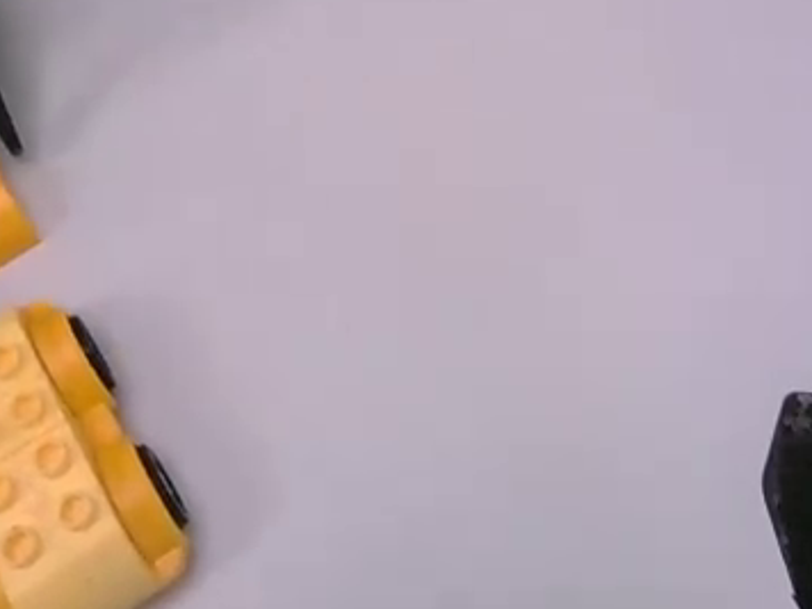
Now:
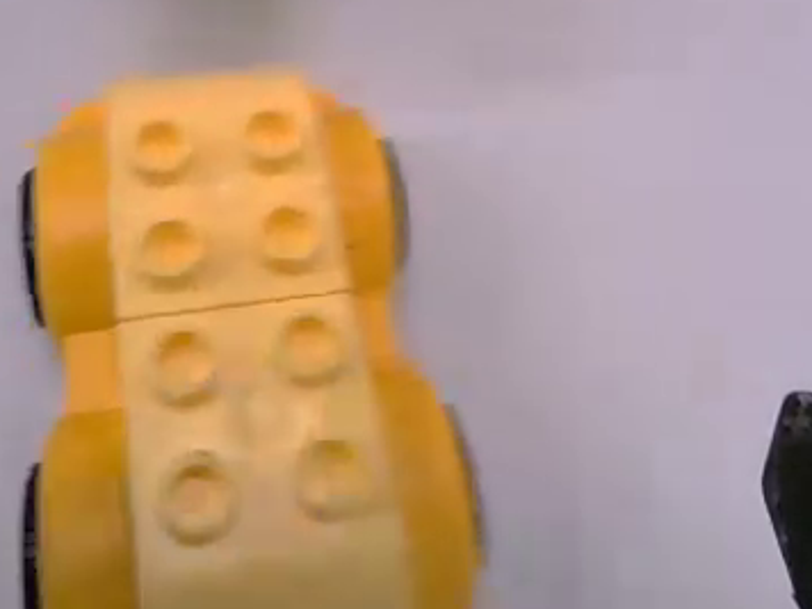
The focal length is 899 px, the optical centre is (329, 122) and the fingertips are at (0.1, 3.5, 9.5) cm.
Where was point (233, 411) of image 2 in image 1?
[23, 503]
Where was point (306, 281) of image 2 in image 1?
[42, 425]
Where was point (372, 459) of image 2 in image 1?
[95, 495]
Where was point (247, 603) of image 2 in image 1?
[57, 581]
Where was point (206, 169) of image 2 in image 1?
out of view
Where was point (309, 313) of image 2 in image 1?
[46, 441]
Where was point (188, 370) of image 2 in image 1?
out of view
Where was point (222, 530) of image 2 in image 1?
[36, 555]
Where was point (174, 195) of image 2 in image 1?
out of view
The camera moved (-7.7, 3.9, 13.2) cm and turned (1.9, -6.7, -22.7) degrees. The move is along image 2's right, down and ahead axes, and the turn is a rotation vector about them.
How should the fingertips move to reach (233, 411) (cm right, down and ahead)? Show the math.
Match in image 1: (23, 503)
Lens distortion: small
Without the rotation = (23, 503) rotated by (-1.9, 6.7, 22.7) degrees = (7, 397)
Parallax in x = 7 - 233 = -226 px
Pixels from centre = 7 - 329 = -322 px
Depth = (focal length * move right - pixels from centre * move ahead) / parallax = (899 * (-7.7) - (-322) * 13.2) / (-226) = (-6922.3 - (-4250.4)) / (-226) = -2671.9 / (-226) = 11.8 cm
Right of the camera = (x - centre x) * depth / focal length = (233 - 329) * 11.8 / 899 = -1.3 cm
Down from the camera = (y - centre y) * depth / focal length = (411 - 122) * 11.8 / 899 = 3.8 cm
From the fingertips = (right, down, depth) - fingertips = (-1.3, 3.8, 11.8) - (0.1, 3.5, 9.5) = (-1.4, 0.3, 2.3) cm
Would closing now pinch that exact spot? no
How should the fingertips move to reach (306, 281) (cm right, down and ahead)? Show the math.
Match in image 1: (42, 425)
Lens distortion: small
Without the rotation = (42, 425) rotated by (-1.9, 6.7, 22.7) degrees = (53, 335)
Parallax in x = 53 - 306 = -253 px
Pixels from centre = 53 - 329 = -276 px
Depth = (focal length * move right - pixels from centre * move ahead) / parallax = (899 * (-7.7) - (-276) * 13.2) / (-253) = (-6922.3 - (-3643.2)) / (-253) = -3279.1 / (-253) = 13.0 cm
Right of the camera = (x - centre x) * depth / focal length = (306 - 329) * 13.0 / 899 = -0.3 cm
Down from the camera = (y - centre y) * depth / focal length = (281 - 122) * 13.0 / 899 = 2.3 cm
From the fingertips = (right, down, depth) - fingertips = (-0.3, 2.3, 13.0) - (0.1, 3.5, 9.5) = (-0.4, -1.2, 3.5) cm
Would closing now pinch that exact spot? no
